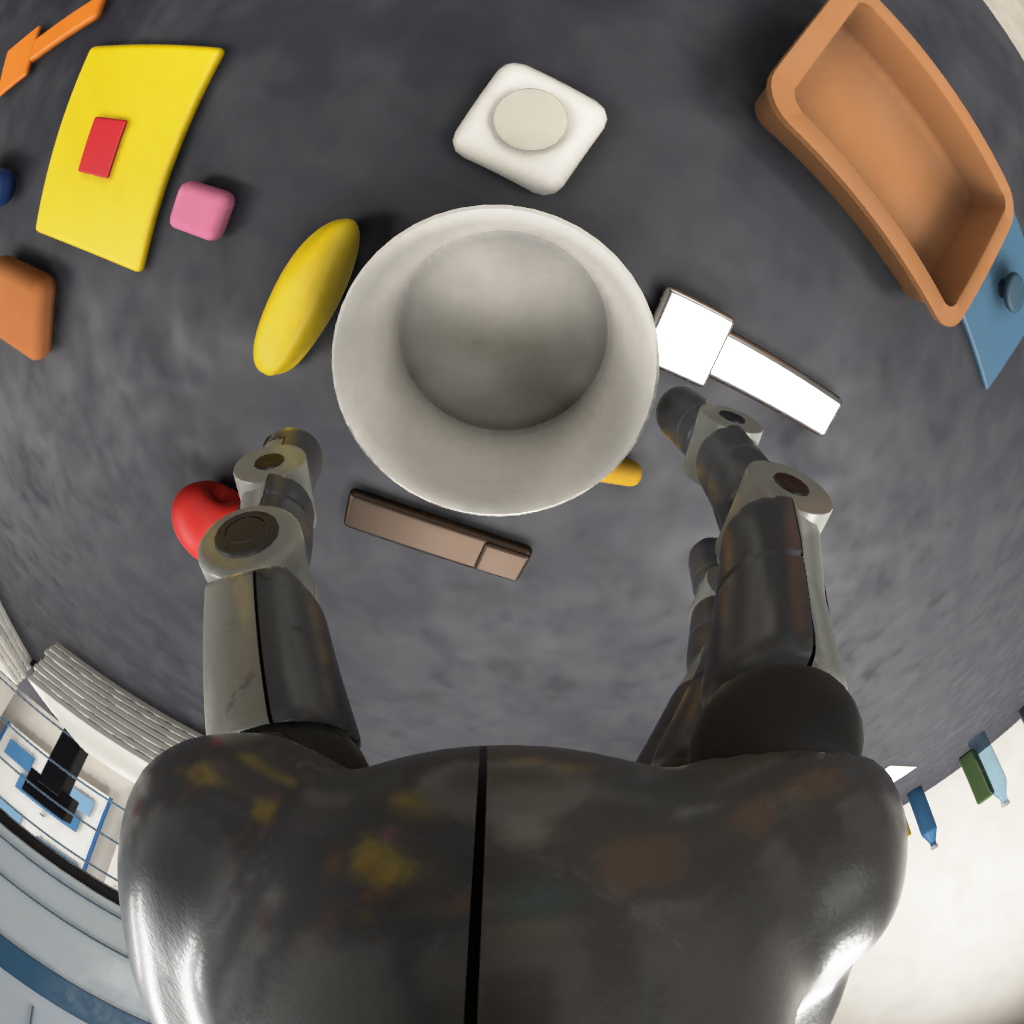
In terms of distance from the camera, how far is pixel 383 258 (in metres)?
0.11

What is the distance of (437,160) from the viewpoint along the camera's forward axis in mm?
142

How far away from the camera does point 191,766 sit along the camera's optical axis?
33 millimetres

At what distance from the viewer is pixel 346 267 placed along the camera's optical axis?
15.4 cm

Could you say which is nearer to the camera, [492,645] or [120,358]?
[120,358]

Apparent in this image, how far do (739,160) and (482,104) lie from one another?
0.374 feet

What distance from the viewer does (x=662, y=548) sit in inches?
10.02

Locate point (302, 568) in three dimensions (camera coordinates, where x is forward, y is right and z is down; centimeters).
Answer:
(10.2, -5.3, 1.4)

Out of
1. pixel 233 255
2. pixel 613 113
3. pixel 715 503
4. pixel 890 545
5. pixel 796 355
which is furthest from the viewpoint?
pixel 890 545

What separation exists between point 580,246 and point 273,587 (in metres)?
0.12

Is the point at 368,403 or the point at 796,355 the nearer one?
the point at 368,403

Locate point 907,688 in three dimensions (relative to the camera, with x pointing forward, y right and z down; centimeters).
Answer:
(39.0, 53.9, 24.1)

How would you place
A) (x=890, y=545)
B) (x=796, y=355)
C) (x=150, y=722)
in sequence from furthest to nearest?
(x=150, y=722), (x=890, y=545), (x=796, y=355)

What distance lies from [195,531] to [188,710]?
438 mm

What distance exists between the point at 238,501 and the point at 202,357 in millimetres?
86

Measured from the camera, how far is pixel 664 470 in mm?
225

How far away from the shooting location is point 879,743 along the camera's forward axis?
1.638 ft

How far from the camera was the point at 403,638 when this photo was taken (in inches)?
12.13

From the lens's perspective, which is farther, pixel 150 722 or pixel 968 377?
pixel 150 722

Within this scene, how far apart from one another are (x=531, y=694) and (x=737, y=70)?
43.4 centimetres

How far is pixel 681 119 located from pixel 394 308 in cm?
15.4

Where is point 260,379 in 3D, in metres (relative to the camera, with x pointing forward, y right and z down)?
(0.198, -0.133, -0.070)

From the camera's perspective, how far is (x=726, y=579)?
0.07 meters
